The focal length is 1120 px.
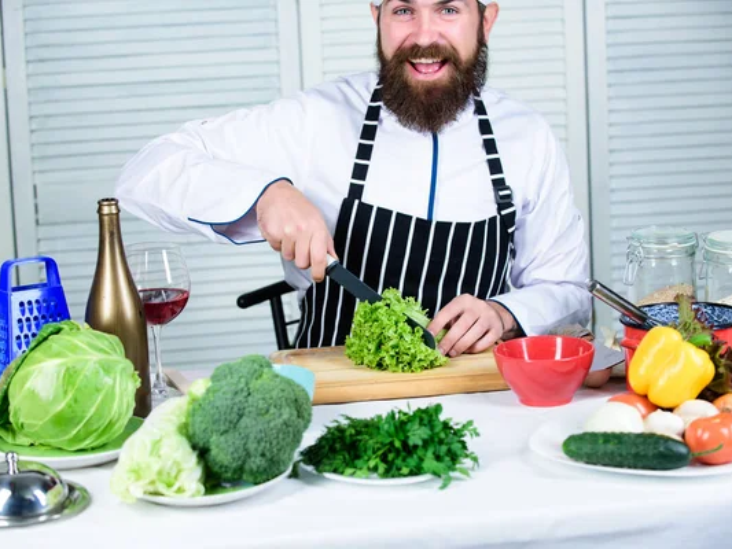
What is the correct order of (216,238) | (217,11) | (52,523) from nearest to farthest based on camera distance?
1. (52,523)
2. (216,238)
3. (217,11)

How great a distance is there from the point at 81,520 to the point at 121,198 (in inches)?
46.2

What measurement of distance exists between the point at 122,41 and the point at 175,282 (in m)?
2.24

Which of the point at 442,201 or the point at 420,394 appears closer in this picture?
the point at 420,394

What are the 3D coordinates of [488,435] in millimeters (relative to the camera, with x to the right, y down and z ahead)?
(192, 253, 1761)

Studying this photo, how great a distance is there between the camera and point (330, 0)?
398 centimetres

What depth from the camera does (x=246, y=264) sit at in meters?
4.10

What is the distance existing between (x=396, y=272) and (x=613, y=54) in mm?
1876

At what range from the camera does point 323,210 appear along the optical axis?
2761 millimetres

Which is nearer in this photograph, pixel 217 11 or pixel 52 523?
pixel 52 523

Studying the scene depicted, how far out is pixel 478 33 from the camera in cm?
277

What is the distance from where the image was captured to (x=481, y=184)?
2.73 meters

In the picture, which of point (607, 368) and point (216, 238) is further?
point (216, 238)

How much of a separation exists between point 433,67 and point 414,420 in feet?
4.46

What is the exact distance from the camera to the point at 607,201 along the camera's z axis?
418cm

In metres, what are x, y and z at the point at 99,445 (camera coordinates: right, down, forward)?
(-0.39, 0.25, 1.65)

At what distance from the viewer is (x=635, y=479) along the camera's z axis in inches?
61.2

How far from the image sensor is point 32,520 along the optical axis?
143 centimetres

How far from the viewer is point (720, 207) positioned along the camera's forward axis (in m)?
4.26

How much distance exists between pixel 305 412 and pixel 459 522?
253 millimetres

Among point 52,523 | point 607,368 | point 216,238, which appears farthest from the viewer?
point 216,238

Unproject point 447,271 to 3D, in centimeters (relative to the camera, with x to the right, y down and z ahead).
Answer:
(19, -1, 266)

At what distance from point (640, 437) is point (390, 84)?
1.40 m
